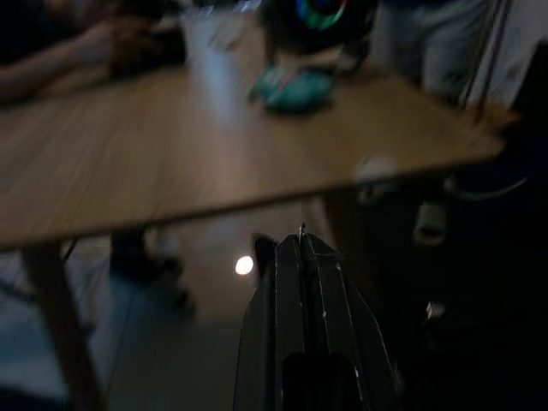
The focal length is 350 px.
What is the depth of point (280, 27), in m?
0.469
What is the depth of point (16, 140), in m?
0.473
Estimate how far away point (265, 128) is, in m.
0.403
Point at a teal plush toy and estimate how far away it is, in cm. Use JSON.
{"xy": [286, 90], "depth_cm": 42.6}
